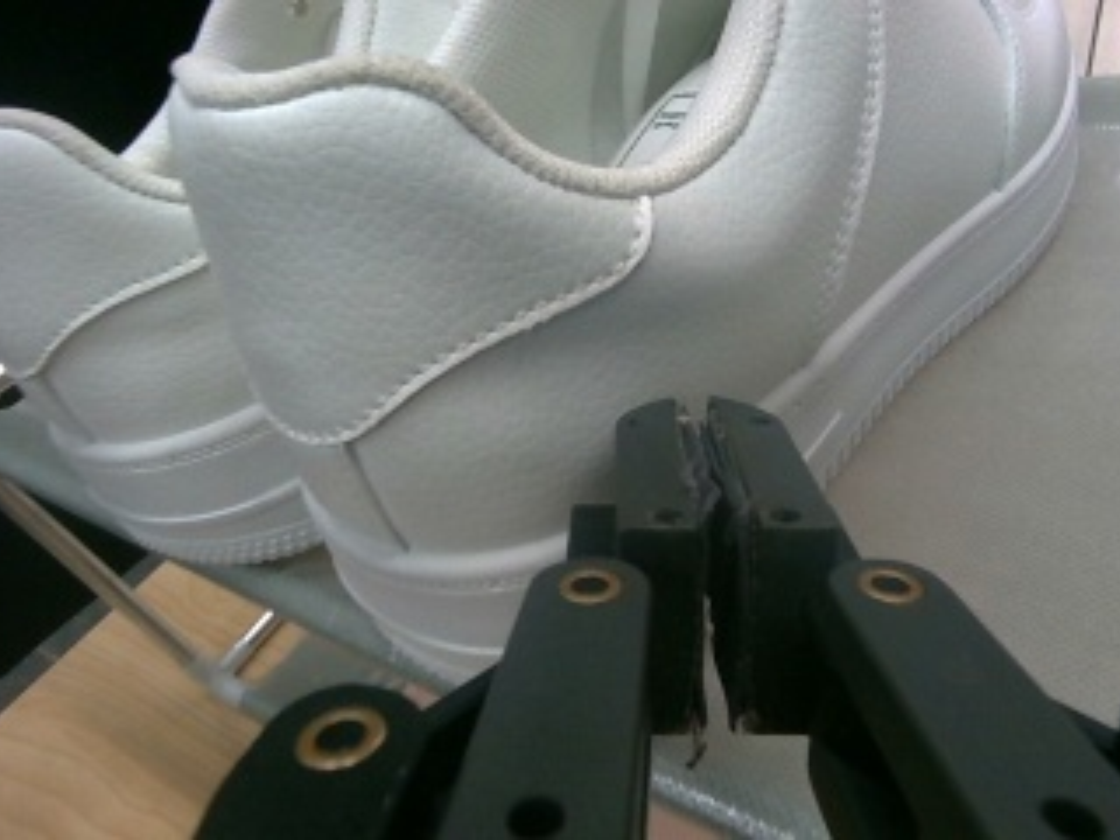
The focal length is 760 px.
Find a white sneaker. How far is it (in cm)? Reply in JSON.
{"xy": [61, 218], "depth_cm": 12.5}
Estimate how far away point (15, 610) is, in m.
1.087
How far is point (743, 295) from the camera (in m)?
0.099
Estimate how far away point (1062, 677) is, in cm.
11.9
